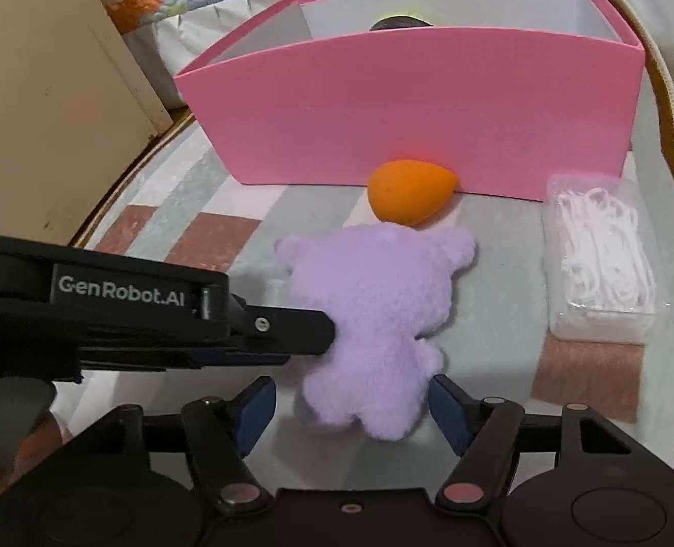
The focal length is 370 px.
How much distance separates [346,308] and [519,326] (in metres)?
0.09

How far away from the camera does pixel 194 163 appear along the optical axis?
358 mm

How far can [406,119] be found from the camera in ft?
0.64

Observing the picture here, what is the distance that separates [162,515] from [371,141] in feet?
0.70

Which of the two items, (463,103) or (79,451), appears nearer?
(79,451)

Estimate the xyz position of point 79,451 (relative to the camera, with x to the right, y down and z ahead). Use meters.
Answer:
(-0.057, 0.038, 0.062)

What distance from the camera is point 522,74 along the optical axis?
145 millimetres

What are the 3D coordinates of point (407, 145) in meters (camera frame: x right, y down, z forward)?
(0.041, -0.075, 0.211)

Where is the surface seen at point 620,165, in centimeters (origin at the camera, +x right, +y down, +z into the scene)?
(15.2, -6.1, 15.7)

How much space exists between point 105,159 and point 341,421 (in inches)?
16.72

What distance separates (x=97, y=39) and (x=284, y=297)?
0.41 m

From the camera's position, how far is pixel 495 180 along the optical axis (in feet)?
0.68

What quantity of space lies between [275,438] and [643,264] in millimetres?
197

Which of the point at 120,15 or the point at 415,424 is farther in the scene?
the point at 120,15

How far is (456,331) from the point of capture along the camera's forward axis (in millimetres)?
176

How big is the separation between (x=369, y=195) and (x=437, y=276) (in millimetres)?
76

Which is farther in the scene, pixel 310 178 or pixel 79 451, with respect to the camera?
pixel 310 178

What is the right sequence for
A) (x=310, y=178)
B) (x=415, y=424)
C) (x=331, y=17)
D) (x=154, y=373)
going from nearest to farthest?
(x=415, y=424)
(x=154, y=373)
(x=310, y=178)
(x=331, y=17)

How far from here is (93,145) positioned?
14.47 inches

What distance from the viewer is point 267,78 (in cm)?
20.0

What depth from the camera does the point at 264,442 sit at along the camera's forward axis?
0.17m

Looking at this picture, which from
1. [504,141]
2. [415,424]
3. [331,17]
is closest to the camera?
[415,424]

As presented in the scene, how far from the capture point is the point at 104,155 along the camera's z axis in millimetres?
385
